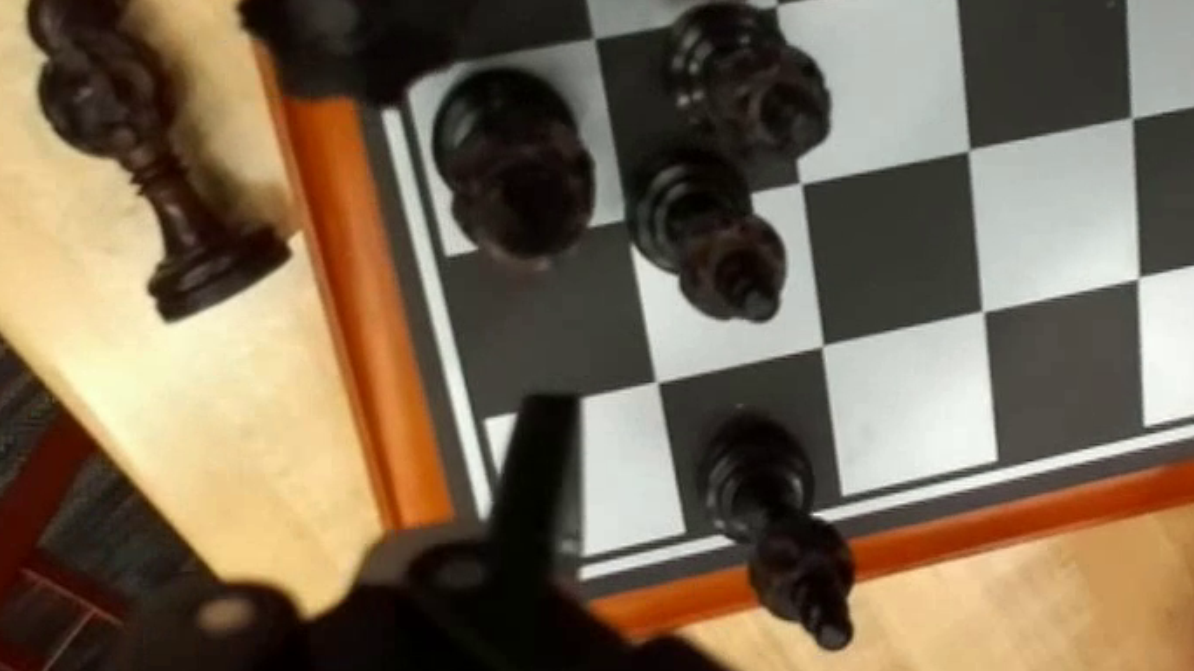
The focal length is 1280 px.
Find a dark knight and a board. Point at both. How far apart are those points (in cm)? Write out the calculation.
Dark knight: at (100, 103), depth ≈ 25.0 cm
Board: at (1060, 214), depth ≈ 30.0 cm
Difference in the image plane ≈ 20.2 cm
Depth difference = 30.0 - 25.0 = 5.0 cm
Distance = √(difference in the image plane² + depth difference²) = √(20.2² + 5.0²) = 20.8 cm
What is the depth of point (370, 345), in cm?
28.9
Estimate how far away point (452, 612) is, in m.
0.11
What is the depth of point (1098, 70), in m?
0.29
